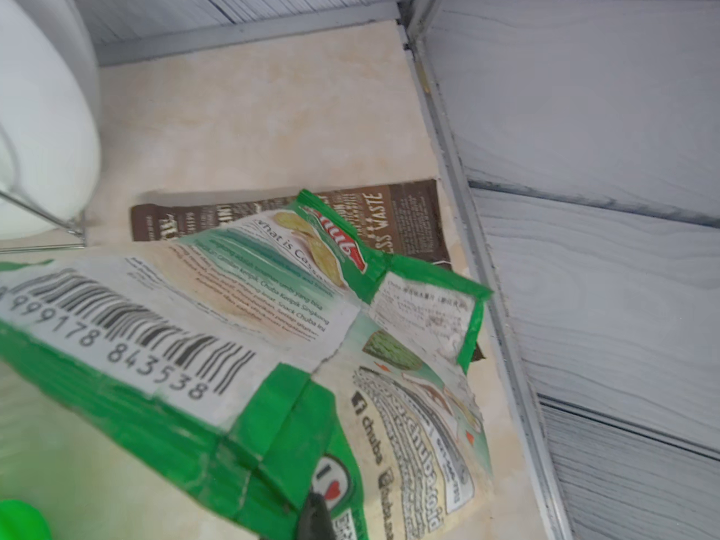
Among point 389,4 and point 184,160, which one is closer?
point 184,160

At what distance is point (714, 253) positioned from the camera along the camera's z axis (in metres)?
0.283

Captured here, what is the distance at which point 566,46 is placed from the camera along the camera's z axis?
1.094ft

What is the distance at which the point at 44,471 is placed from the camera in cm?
25.3

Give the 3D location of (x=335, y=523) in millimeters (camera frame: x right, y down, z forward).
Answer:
(-6, 59, 89)

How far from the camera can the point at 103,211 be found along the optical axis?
0.995 feet

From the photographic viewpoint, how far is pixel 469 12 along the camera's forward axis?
1.321 ft

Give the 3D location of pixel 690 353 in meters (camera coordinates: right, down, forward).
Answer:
(0.229, 0.056, 0.304)

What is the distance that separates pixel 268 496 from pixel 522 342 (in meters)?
0.397

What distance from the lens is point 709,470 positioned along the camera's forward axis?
30.7 centimetres

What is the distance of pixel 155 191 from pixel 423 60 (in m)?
0.311

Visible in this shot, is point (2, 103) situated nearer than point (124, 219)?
Yes

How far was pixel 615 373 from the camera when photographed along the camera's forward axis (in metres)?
0.352

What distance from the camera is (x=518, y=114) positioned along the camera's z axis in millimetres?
382

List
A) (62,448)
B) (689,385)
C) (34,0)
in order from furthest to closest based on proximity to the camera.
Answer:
1. (689,385)
2. (62,448)
3. (34,0)

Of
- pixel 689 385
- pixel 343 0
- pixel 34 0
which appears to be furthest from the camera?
pixel 343 0

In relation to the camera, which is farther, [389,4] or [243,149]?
[389,4]

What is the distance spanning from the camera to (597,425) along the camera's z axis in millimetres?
375

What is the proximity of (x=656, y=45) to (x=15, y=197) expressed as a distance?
16.61 inches

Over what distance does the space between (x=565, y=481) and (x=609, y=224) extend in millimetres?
252

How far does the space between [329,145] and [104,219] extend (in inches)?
8.73

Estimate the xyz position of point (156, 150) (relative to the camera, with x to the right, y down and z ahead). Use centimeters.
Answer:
(-19.2, -10.5, 32.7)

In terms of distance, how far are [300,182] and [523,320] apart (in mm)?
268
